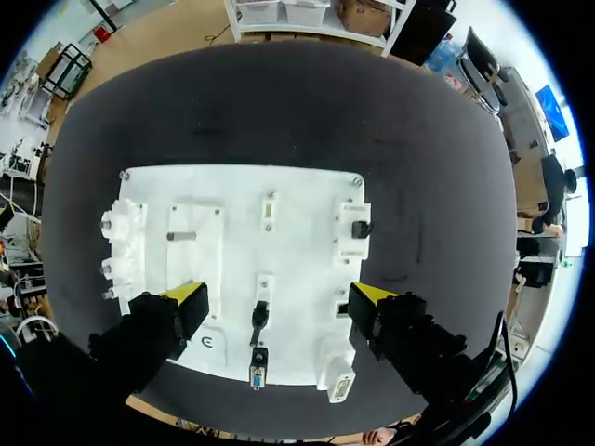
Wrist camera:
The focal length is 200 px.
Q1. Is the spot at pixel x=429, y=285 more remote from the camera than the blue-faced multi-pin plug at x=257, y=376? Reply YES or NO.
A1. YES

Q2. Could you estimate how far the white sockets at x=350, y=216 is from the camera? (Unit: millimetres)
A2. 169mm

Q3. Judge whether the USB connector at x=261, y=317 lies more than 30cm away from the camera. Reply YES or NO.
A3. NO

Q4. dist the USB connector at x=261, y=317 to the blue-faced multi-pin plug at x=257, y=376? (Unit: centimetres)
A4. 6.3cm

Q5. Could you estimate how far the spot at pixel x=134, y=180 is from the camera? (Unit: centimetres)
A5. 19.1cm

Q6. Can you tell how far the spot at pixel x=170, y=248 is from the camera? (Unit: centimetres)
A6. 18.0cm

